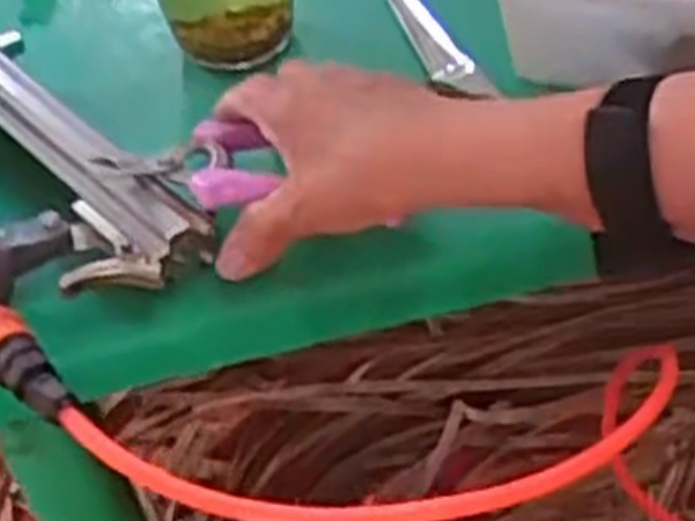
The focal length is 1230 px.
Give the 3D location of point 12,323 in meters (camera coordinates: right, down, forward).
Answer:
(-0.139, 0.026, 0.540)

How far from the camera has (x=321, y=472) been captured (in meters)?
1.14

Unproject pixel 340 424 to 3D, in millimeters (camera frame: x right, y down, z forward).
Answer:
(-4, 151, 1149)

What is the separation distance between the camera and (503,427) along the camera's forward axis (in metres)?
1.12

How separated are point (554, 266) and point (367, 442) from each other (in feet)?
1.90

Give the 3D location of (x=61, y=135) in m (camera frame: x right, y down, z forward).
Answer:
(-0.140, -0.062, 0.631)

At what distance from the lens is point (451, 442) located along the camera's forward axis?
1123 millimetres

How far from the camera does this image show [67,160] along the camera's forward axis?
620mm

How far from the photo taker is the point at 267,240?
55.6 centimetres

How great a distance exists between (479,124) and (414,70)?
243 millimetres

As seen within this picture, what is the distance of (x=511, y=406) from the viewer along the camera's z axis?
1134 millimetres

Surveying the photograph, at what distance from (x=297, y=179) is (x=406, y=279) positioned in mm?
84

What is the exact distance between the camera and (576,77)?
674 millimetres

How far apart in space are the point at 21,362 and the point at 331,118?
0.534ft

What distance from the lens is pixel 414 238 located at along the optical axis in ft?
1.85

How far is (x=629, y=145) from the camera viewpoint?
475 mm
